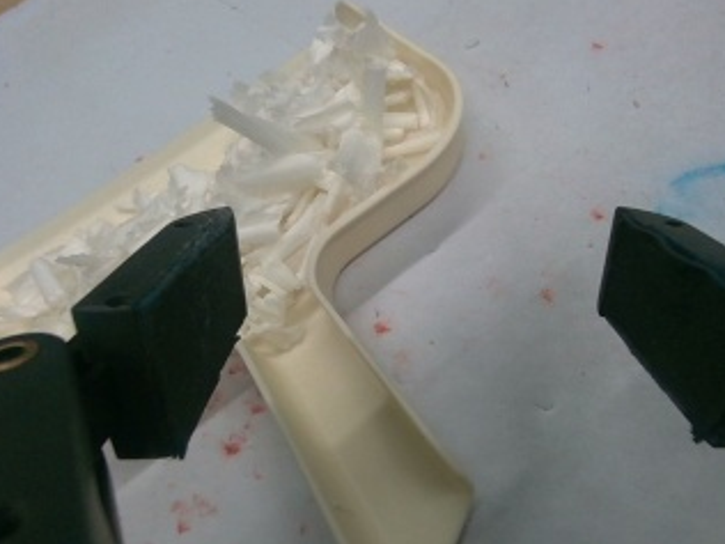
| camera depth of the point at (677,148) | 5.5 inches |
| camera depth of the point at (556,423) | 4.5 inches |
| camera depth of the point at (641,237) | 3.3 inches |
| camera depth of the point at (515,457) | 4.4 inches |
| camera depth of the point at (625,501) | 4.0 inches |
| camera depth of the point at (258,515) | 4.9 inches |
